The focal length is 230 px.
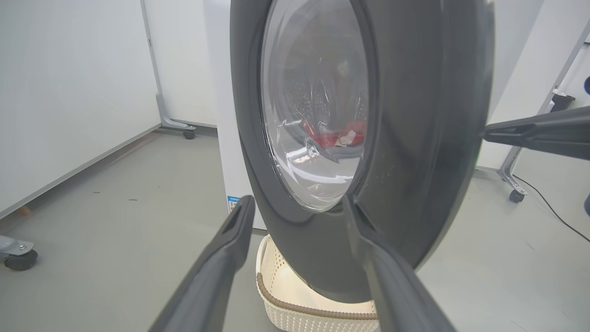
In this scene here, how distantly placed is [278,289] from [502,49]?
620 millimetres

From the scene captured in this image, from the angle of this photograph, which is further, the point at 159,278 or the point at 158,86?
the point at 158,86

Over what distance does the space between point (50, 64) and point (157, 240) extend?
24.52 inches

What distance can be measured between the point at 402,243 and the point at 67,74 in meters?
1.028

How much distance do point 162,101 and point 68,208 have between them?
62.6 cm

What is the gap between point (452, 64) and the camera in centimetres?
9.0

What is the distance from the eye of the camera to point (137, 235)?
0.638 m

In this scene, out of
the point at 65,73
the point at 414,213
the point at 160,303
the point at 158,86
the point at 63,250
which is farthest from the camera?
the point at 158,86

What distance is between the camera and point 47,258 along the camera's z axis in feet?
1.778

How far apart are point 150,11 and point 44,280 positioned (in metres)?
0.980

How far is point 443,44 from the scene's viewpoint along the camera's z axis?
0.090 meters

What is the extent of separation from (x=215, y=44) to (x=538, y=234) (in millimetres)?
1157

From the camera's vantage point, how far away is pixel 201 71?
1.013m

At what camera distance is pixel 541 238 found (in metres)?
0.741

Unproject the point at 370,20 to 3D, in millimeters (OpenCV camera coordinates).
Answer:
(39, -72, 113)

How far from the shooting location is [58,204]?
0.715 metres

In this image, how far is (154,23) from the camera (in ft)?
3.018

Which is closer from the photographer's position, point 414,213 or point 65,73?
point 414,213

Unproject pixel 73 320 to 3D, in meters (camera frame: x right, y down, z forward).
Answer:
(-0.443, 0.315, 0.432)

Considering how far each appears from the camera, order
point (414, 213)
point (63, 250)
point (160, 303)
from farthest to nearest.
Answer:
point (63, 250)
point (160, 303)
point (414, 213)

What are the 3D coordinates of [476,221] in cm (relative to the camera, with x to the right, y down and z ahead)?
(65.1, 20.6, 79.2)

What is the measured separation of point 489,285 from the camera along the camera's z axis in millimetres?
571

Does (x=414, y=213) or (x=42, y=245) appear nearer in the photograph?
(x=414, y=213)
